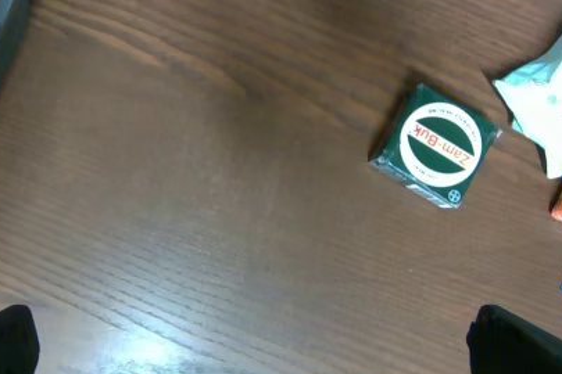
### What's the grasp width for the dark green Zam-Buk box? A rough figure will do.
Best guess: 63 mm.

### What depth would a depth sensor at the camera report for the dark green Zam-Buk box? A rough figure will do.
Looks like 298 mm.

